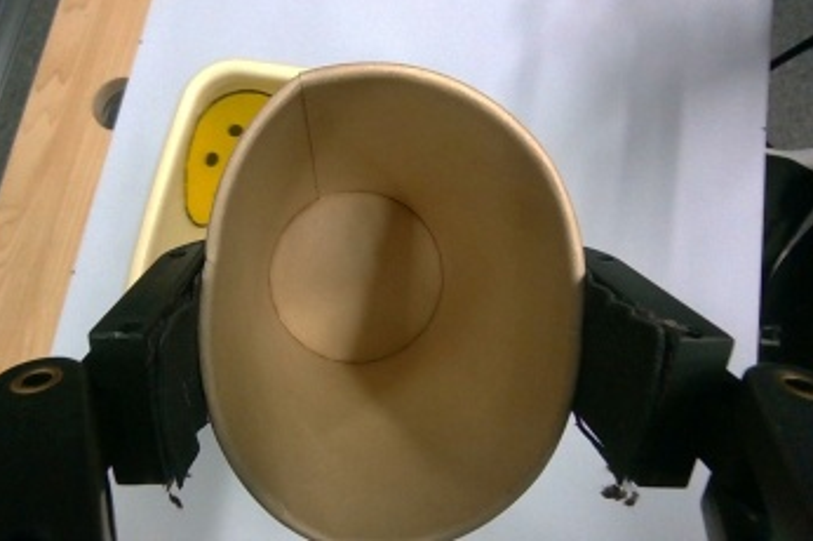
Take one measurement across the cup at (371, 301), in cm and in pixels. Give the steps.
Physical size ≈ 6.0 cm
Endpoints: (203, 301), (579, 301)
Size in pixels = 579 − 203 = 376 px
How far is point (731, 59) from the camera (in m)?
0.392
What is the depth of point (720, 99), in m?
0.387
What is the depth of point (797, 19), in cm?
112.0
